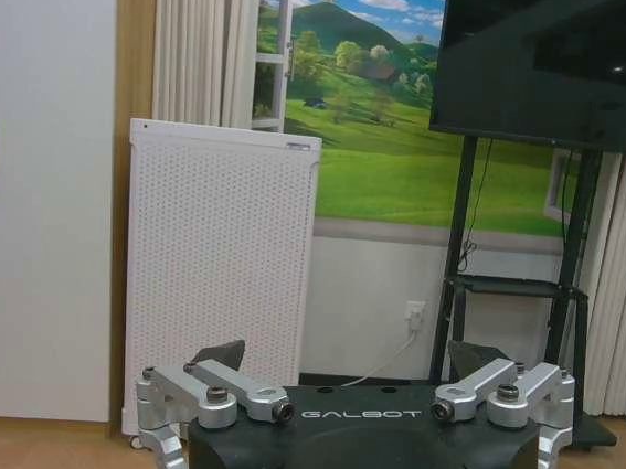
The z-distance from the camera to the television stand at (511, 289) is 164.4 centimeters.
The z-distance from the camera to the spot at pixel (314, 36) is 177.1 centimeters.
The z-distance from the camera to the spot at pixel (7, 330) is 138.7 centimeters.
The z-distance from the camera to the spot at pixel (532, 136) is 159.4 centimeters.
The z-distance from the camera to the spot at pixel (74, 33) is 127.6 centimeters.
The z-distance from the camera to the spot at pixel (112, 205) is 134.7 centimeters.
